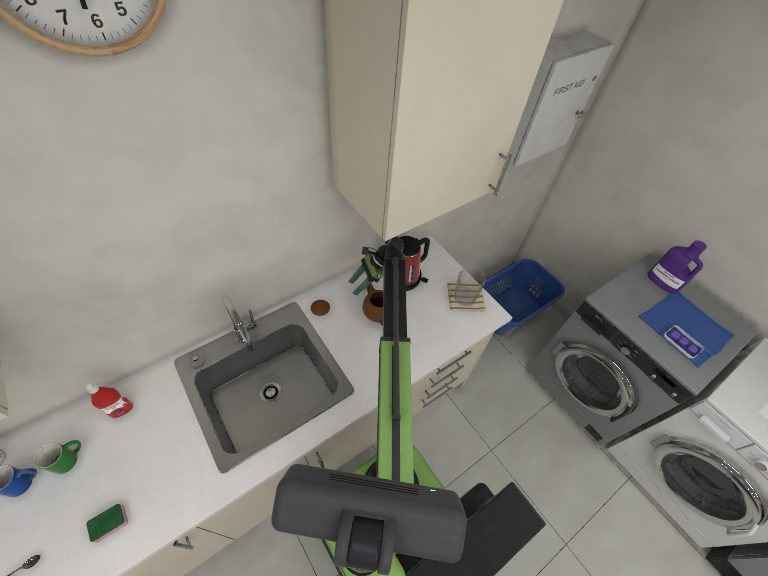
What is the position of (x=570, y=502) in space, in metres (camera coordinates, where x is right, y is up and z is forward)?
(1.032, -1.187, 2.179)

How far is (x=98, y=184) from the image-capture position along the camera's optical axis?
96.9 cm

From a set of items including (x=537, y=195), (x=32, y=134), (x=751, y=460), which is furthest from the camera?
(x=537, y=195)

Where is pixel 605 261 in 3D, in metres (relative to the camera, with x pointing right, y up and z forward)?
(1.391, 0.166, 2.472)

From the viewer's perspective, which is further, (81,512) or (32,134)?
(81,512)

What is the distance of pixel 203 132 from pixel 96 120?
0.230 meters

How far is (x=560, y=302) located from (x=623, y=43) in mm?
1666

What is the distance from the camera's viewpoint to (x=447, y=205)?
1347mm

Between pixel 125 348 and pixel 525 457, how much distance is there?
2.117 m

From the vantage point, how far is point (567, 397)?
7.906ft

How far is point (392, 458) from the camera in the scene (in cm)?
102.1

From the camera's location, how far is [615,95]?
79.11 inches

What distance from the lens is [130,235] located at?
1.111 m

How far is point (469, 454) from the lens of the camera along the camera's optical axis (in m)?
2.296

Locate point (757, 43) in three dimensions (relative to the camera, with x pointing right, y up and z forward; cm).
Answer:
(143.5, 93.9, 151.2)

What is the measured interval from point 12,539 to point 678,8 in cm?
309.3

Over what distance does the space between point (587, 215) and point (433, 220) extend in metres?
1.096

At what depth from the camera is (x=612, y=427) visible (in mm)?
2200

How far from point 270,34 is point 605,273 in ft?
7.717

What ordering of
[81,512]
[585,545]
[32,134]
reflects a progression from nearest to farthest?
[32,134] < [81,512] < [585,545]

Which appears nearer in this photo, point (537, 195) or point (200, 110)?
point (200, 110)

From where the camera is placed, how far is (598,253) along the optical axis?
248.9 cm

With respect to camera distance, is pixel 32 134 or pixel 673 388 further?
pixel 673 388
